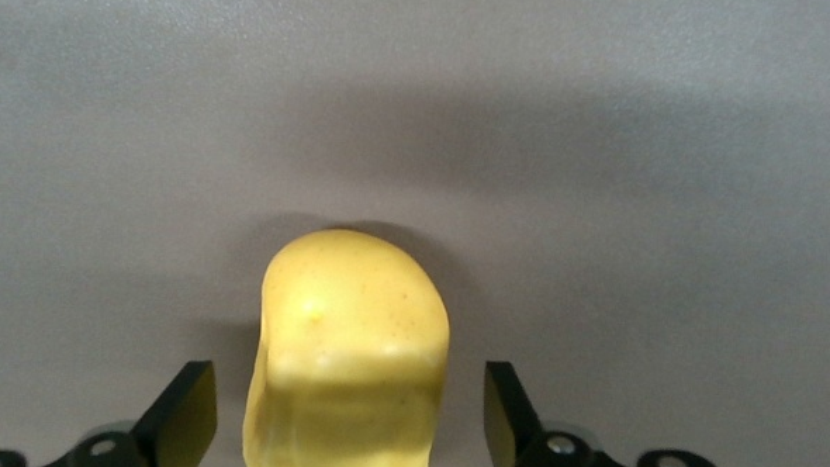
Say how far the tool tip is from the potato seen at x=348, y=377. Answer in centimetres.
4 cm
